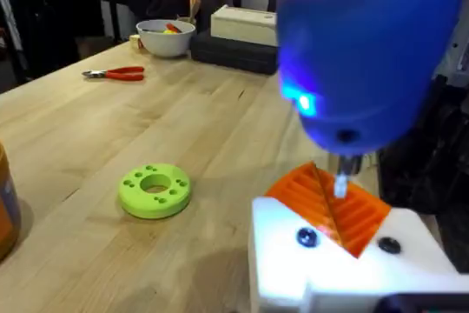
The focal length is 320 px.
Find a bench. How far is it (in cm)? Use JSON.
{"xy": [135, 113], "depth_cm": 58.6}
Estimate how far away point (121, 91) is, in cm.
65.6
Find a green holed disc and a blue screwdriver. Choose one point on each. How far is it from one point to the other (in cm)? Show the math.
Green holed disc: at (155, 189), depth ≈ 41.1 cm
Blue screwdriver: at (366, 74), depth ≈ 7.2 cm
Difference across the image ≈ 14.8 cm
Depth difference = 41.1 − 7.2 = 33.9 cm
Total distance = √(difference across the image² + depth difference²) = √(14.8² + 33.9²) = 37.0 cm
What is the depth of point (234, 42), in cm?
80.8
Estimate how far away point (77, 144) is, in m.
0.491
